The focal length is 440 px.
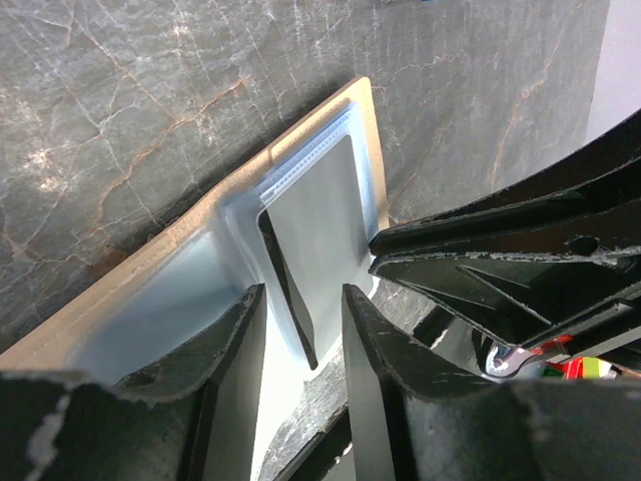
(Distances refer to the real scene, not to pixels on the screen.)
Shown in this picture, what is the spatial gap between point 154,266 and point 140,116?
0.04 meters

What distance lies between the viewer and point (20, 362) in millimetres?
102

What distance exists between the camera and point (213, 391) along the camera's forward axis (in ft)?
0.22

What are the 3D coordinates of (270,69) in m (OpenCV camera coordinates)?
(-0.016, -0.057, 0.143)

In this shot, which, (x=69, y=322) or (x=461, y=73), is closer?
(x=69, y=322)

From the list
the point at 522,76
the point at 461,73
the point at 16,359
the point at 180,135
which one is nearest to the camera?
the point at 16,359

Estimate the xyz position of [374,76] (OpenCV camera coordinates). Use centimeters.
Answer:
(2.3, -7.1, 18.8)

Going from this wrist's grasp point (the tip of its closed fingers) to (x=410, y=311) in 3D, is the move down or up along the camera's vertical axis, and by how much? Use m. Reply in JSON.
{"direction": "down", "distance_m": 0.026}

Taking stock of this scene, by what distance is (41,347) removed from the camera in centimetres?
10.4

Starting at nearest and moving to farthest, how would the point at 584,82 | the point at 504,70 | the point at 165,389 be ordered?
the point at 165,389, the point at 504,70, the point at 584,82

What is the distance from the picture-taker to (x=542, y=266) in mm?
182

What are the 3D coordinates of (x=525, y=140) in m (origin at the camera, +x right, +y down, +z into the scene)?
(0.177, -0.086, 0.379)

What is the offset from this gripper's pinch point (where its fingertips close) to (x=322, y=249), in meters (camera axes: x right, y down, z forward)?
(0.006, -0.016, 0.026)

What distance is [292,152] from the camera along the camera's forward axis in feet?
0.51

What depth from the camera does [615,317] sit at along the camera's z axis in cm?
18.0

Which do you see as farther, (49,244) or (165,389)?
(49,244)

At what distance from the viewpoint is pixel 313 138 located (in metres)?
0.16

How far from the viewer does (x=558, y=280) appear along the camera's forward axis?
0.19 m

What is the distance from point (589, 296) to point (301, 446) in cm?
14.6

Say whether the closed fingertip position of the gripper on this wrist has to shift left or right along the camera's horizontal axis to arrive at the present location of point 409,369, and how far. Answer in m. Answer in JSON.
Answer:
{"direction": "right", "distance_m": 0.022}

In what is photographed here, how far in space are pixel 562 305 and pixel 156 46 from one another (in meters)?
0.18

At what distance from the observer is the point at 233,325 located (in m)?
0.10

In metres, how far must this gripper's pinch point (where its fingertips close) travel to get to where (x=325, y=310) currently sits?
0.04

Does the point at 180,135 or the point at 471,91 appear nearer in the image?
the point at 180,135

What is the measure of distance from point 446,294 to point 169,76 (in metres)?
0.15

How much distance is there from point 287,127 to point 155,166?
5.3 cm

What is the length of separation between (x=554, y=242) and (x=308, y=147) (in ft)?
0.32
